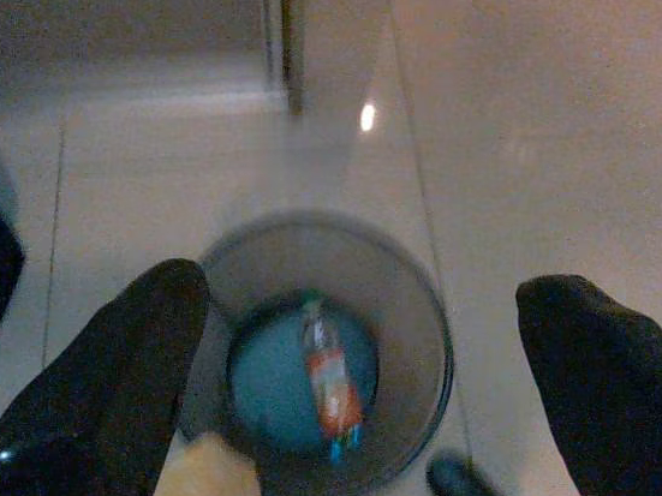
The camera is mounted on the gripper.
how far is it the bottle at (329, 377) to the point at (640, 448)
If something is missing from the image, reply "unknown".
54.5 centimeters

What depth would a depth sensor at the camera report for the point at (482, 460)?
62.3 centimeters

